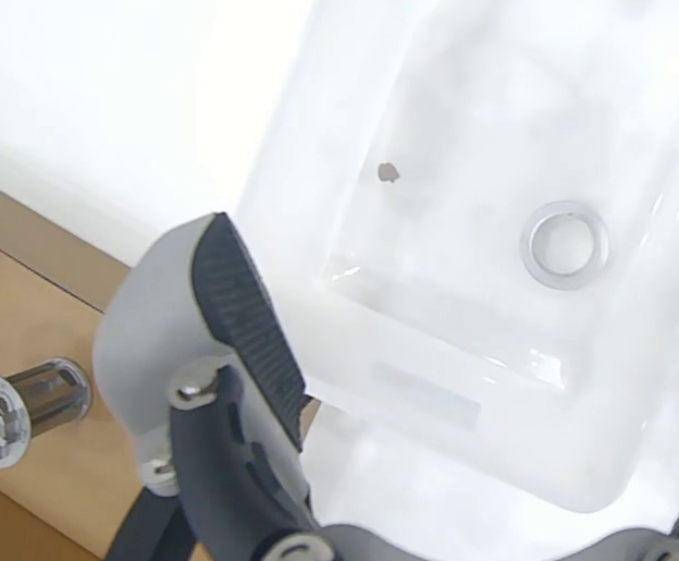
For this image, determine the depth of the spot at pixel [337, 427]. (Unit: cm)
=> roughly 33.8 cm
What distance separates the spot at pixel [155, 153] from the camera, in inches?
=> roughly 13.4 in
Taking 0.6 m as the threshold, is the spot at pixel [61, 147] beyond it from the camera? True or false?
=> false
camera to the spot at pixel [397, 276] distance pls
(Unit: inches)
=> roughly 12.3 in
